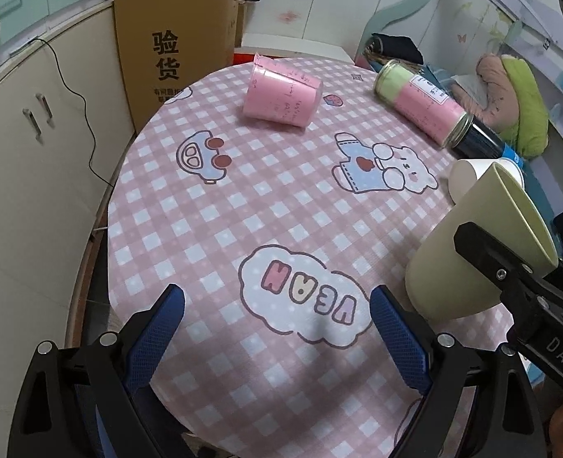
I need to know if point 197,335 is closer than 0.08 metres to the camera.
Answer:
Nope.
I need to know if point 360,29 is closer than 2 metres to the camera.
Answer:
Yep.
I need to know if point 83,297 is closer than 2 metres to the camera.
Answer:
Yep.
